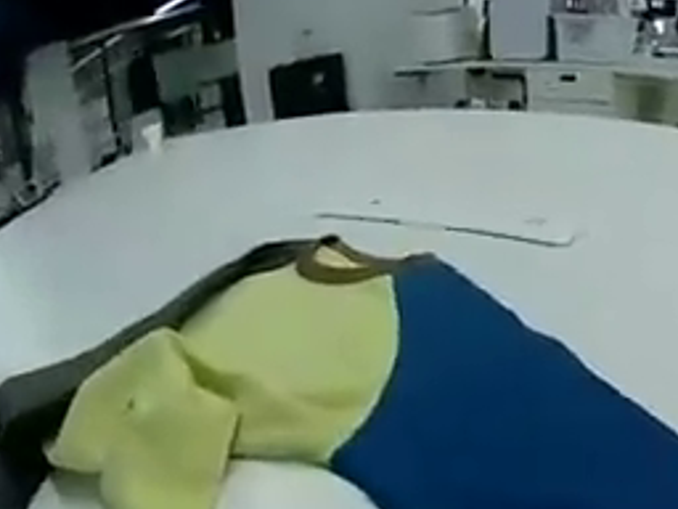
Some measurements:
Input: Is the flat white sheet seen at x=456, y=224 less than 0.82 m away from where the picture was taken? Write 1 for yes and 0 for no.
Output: 1
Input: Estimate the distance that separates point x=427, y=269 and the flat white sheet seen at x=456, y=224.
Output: 0.114 m
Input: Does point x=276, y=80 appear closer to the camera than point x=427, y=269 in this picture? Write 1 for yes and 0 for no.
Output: 0
